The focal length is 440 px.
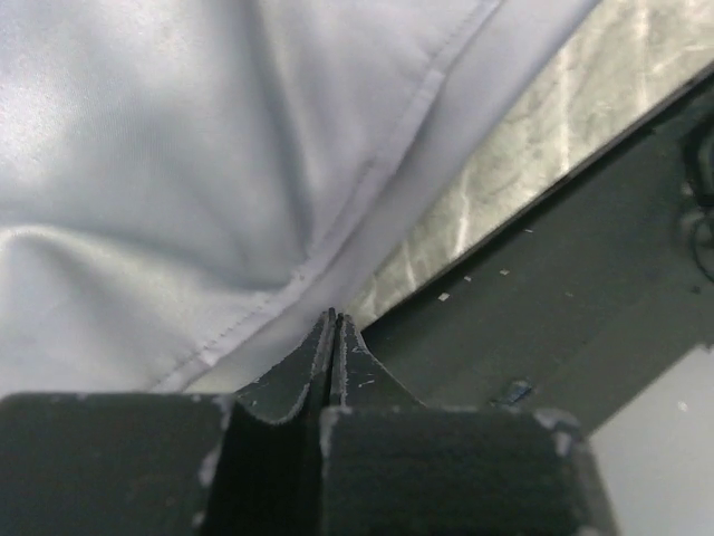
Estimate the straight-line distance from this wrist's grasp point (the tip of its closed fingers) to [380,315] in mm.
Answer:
20

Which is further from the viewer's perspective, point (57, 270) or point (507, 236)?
point (507, 236)

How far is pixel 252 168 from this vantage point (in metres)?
0.129

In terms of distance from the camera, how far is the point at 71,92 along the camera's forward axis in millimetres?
111

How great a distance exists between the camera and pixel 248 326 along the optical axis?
5.69 inches

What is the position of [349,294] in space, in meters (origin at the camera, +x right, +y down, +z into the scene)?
(-0.002, 0.008, 0.154)

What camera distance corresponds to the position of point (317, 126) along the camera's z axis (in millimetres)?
132

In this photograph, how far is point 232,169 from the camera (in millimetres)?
128

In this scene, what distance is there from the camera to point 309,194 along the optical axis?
0.453 ft

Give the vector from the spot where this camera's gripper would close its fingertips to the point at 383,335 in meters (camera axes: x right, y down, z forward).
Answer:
(0.016, 0.007, 0.015)

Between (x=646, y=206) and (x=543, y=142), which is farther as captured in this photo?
(x=646, y=206)

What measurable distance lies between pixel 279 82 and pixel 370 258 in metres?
0.063

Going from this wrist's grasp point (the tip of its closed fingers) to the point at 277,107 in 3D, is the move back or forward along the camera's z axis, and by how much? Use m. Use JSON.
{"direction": "back", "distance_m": 0.022}

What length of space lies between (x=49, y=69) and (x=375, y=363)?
0.355ft

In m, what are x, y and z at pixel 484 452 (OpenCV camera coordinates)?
(0.009, 0.013, 0.032)

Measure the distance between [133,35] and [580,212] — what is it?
0.165 meters

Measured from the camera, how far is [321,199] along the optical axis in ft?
0.458

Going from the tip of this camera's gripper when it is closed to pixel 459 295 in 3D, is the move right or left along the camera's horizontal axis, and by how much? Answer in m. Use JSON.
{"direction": "right", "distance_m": 0.046}

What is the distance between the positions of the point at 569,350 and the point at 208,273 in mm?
155

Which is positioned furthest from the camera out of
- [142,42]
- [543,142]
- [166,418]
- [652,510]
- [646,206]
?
[652,510]

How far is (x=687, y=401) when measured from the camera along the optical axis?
23.3 cm

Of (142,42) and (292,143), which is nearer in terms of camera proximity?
(142,42)

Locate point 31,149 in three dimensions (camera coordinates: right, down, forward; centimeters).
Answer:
(-8.3, -3.1, 11.1)

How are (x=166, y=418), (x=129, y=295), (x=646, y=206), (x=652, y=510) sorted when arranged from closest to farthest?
1. (x=166, y=418)
2. (x=129, y=295)
3. (x=646, y=206)
4. (x=652, y=510)

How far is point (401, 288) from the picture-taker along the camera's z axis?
16.1 centimetres

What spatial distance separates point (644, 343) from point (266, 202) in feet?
0.617

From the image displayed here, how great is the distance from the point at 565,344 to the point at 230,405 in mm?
186
